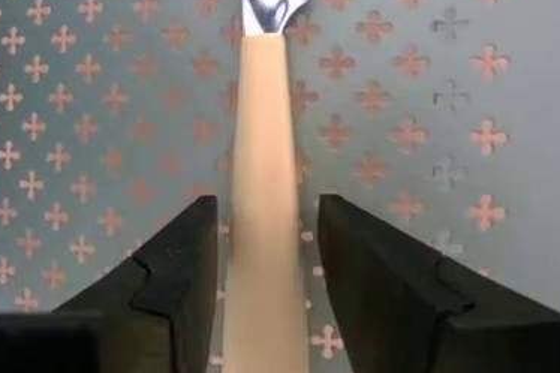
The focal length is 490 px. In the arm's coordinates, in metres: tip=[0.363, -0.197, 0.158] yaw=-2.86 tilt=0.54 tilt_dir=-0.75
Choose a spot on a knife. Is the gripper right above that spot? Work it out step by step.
Knife: pixel (265, 144)
Going straight down, the gripper lands at: (266, 214)
Gap right in the picture ≈ -0.001 m
Gap up in the picture ≈ 0.016 m
Picture right, in the arm's axes = (cos(yaw), sin(yaw)) = (cos(-2.86), sin(-2.86)) = (-0.961, -0.278)
Picture up, in the arm's axes = (-sin(yaw), cos(yaw)) = (0.278, -0.961)
Move = gap right × picture right + gap up × picture up = -0.001 × (-0.961, -0.278) + 0.016 × (0.278, -0.961) = (0.005, -0.015) m
Target = tip + move = (0.363, -0.197) + (0.005, -0.015) = (0.368, -0.212) m
Length of the move = √(0.005² + (-0.015)²) = 0.016 m
Lined up (within 0.02 m)? 0.016 < 0.02, so yes
